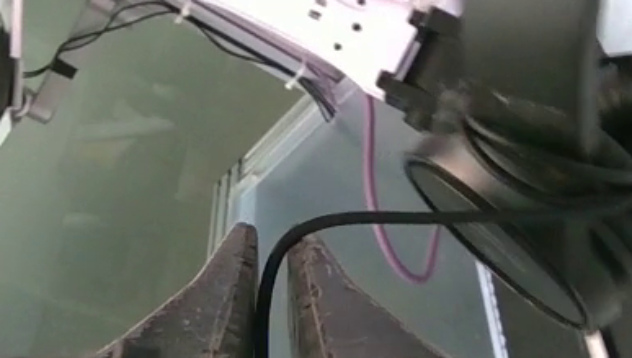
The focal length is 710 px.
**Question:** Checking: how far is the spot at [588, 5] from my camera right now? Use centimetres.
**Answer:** Approx. 11.7 cm

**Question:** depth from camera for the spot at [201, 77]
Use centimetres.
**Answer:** Approx. 127.4 cm

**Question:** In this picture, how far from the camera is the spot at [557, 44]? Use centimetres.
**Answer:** Approx. 12.4 cm

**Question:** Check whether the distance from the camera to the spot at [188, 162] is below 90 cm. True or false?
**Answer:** False

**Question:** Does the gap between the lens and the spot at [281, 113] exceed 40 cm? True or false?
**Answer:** True

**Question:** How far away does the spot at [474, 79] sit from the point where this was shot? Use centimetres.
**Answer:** Approx. 14.3 cm

